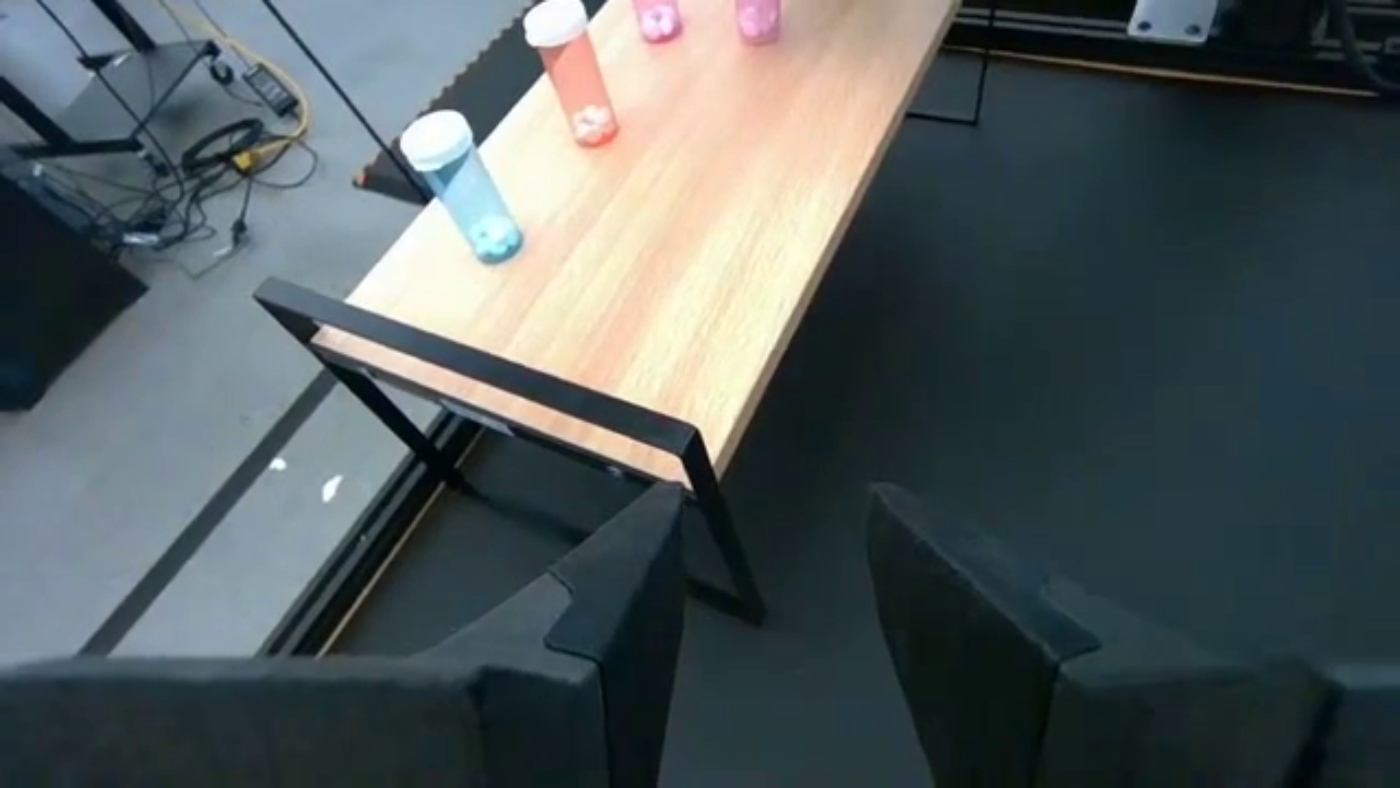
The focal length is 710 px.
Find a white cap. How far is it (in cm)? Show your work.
Pixel: (434, 141)
Opposite edges: (406, 154), (466, 124)
Apparent size = √((466 - 406)² + (154 - 124)²) = 67 px
True size ≈ 2.6 cm
Depth = focal length · true size / apparent size = 710 · 2.6 / 67 = 27.6 cm
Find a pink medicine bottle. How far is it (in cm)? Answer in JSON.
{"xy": [591, 106], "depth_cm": 33.2}
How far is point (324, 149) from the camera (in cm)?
224.9
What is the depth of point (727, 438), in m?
0.246
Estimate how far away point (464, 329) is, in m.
0.297
